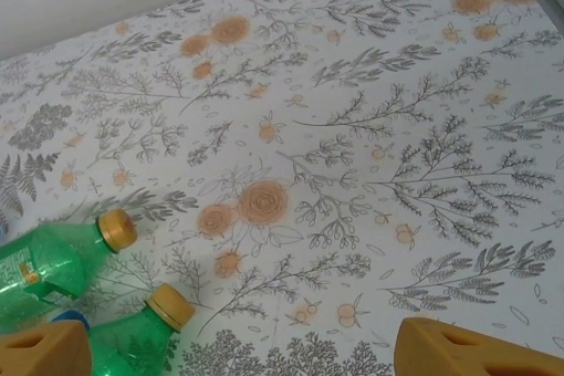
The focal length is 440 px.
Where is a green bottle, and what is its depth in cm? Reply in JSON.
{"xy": [48, 267], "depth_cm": 30.6}
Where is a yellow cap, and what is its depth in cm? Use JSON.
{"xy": [117, 228], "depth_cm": 31.8}
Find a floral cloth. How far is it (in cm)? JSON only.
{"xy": [341, 139], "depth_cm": 35.1}
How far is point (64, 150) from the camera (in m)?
0.431
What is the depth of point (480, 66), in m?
0.348
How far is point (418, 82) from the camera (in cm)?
35.6
